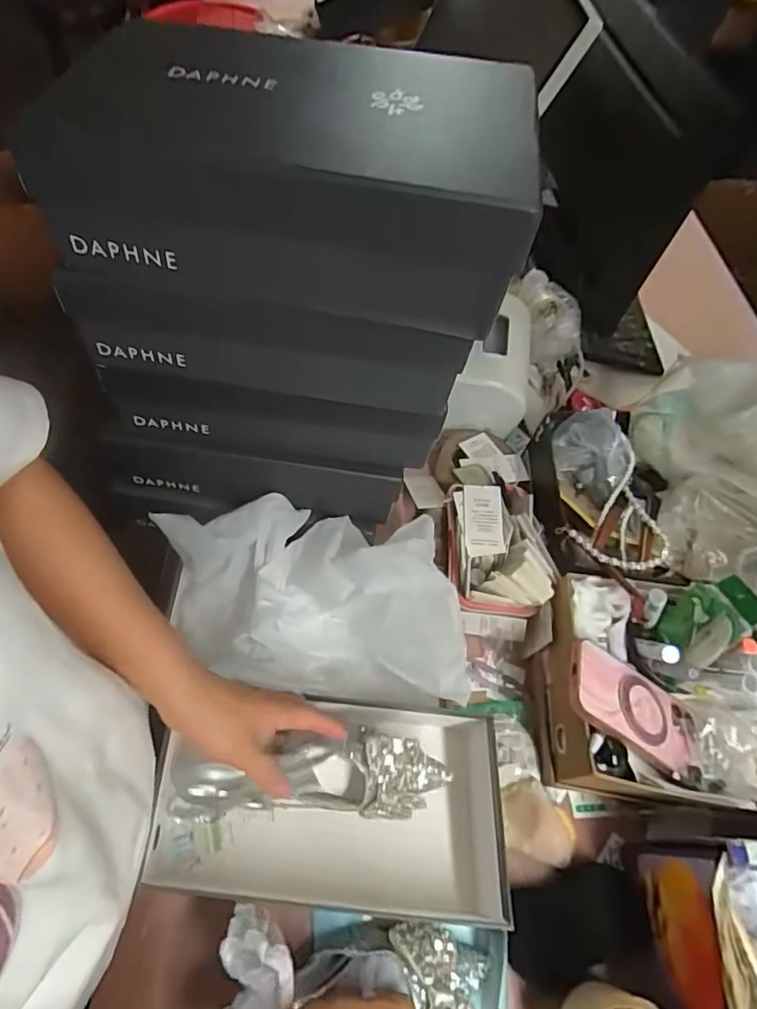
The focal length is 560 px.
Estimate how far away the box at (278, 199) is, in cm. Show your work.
Edges: (14, 139), (541, 209)
Actual size across the view ≈ 35.0 cm
Size in pixels = √((541 - 14)² + (209 - 139)²) = 532 px
Distance = focal length · actual size / size in pixels = 560 · 35.0 / 532 = 36.8 cm
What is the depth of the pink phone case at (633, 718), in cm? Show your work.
Edges: (580, 641), (686, 776)
Actual size across the view ≈ 15.5 cm
Size in pixels = √((686 - 580)² + (776 - 641)²) = 172 px
Distance = focal length · actual size / size in pixels = 560 · 15.5 / 172 = 50.5 cm
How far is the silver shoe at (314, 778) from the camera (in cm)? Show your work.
Edges: (172, 773), (452, 775)
Actual size across the view ≈ 25.5 cm
Size in pixels = √((452 - 172)² + (775 - 773)²) = 280 px
Distance = focal length · actual size / size in pixels = 560 · 25.5 / 280 = 51.0 cm
